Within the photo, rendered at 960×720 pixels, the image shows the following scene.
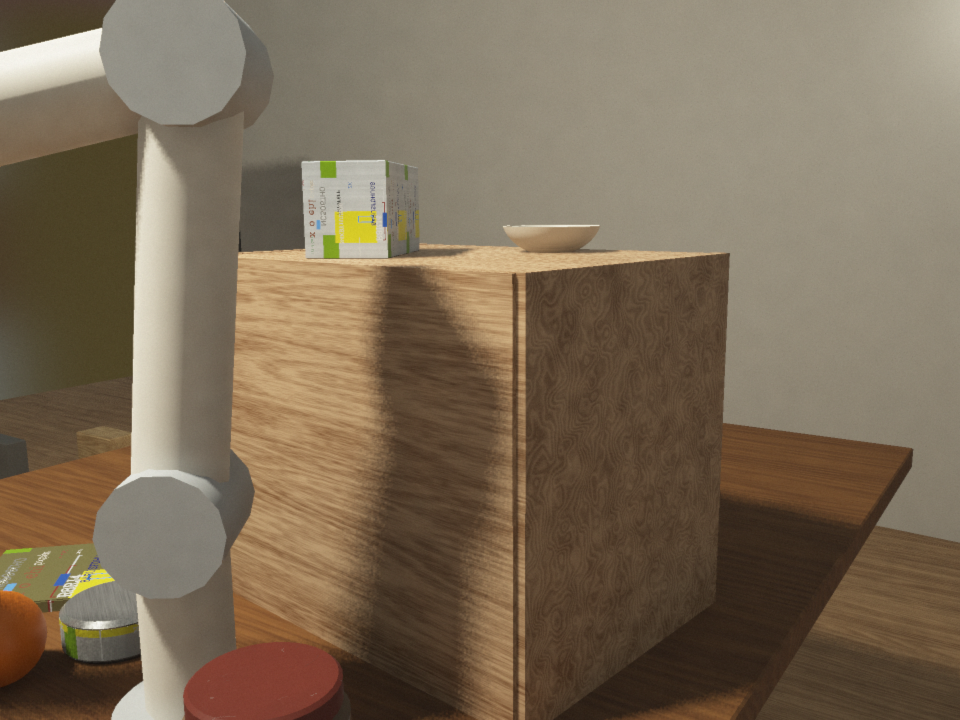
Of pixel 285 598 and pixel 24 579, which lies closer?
pixel 285 598

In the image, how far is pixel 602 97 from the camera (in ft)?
10.457

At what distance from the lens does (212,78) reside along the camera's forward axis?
0.447m

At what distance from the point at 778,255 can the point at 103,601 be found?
8.503 ft

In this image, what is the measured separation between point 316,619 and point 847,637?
177.1cm

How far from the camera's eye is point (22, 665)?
61.5 cm

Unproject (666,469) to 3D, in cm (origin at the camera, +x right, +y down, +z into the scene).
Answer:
(14.3, 8.4, 66.2)

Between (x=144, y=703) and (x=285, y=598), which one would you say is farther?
(x=285, y=598)

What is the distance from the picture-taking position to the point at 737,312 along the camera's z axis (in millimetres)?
2982

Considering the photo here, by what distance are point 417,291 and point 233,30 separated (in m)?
0.195

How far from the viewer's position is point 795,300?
285.2 centimetres

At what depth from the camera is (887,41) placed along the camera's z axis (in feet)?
8.445

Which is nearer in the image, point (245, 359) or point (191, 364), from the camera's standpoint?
point (191, 364)

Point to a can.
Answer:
(101, 625)

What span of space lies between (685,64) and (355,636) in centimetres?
273.7

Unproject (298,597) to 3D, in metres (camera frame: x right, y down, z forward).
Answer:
(-0.149, 0.196, 0.709)

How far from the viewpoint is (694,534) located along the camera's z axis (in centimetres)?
70.9

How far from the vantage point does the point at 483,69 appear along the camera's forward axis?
11.492 ft
